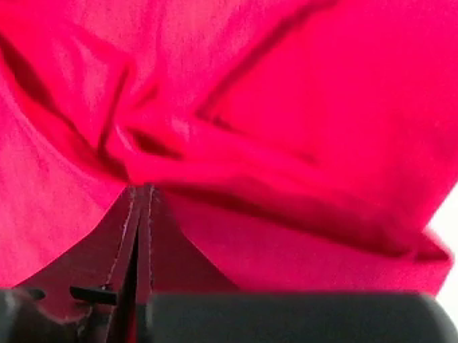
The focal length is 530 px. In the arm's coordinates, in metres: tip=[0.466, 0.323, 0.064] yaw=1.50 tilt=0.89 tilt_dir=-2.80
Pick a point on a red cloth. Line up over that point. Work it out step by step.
Red cloth: at (277, 19)
Spot straight below the gripper: (173, 189)
Error right in the image ≈ 0.030 m
Error up in the image ≈ 0.052 m
Image right, in the arm's axes = (cos(yaw), sin(yaw)) = (cos(1.50), sin(1.50)) = (0.071, 0.997)
Image up, in the arm's axes = (-sin(yaw), cos(yaw)) = (-0.997, 0.071)
Move = error right * image right + error up * image up = 0.030 * (0.071, 0.997) + 0.052 * (-0.997, 0.071) = (-0.050, 0.034) m
New position = tip + move = (0.466, 0.323) + (-0.050, 0.034) = (0.416, 0.357) m
Length of the move = sqrt((-0.050)^2 + 0.034^2) = 0.060 m
Lined up before the move (within 0.02 m)? 0.060 >= 0.02, so no
